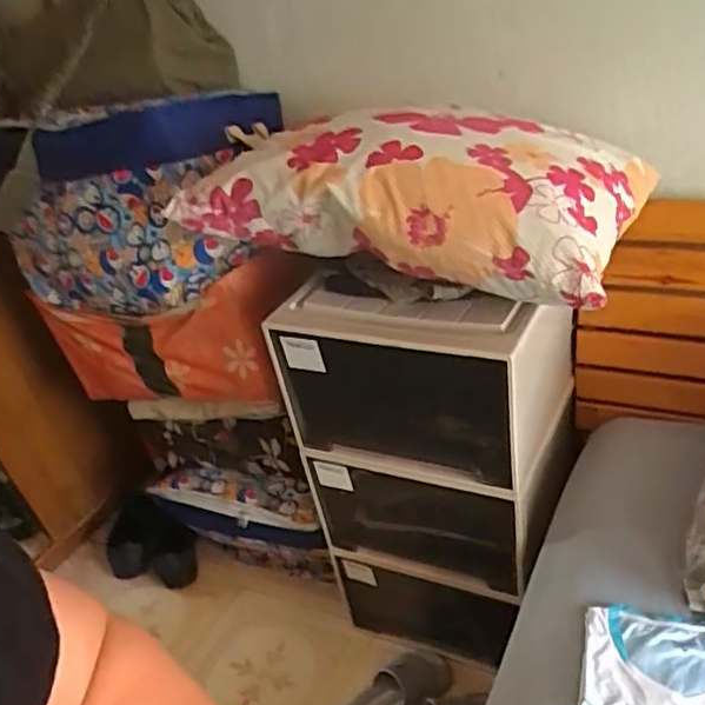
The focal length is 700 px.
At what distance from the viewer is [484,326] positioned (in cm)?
107.5

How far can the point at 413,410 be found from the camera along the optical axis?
113.1cm

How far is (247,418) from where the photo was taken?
1.500m

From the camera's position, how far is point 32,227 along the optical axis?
1439 millimetres

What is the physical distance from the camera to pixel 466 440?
1120 mm

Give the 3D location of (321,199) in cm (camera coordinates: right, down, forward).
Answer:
(-4.0, -21.8, 105.2)

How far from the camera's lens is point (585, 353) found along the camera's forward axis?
1.356 metres

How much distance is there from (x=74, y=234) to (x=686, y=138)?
117.2 centimetres

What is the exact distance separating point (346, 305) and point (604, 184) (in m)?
0.458

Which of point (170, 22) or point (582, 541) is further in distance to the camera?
point (170, 22)

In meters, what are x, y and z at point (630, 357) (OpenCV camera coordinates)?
(0.540, 0.008, 1.320)

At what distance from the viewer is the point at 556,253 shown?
90.6 cm

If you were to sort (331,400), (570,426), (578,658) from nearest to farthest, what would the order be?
(578,658)
(331,400)
(570,426)

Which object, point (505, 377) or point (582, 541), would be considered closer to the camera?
point (505, 377)

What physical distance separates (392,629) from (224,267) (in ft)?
2.792

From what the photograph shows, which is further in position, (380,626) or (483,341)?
(380,626)

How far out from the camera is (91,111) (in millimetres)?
1299

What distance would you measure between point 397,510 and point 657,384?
55.1 centimetres

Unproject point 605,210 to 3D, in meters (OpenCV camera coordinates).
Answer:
(0.381, -0.213, 1.043)

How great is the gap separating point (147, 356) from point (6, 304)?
343 millimetres

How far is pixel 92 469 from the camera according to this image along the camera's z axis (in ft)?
5.682

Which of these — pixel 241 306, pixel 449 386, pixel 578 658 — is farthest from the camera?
pixel 241 306

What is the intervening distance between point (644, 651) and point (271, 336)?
74.0cm
